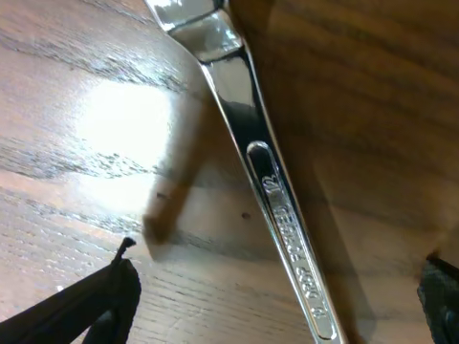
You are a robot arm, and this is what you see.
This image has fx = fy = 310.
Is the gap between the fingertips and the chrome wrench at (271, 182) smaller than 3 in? Yes
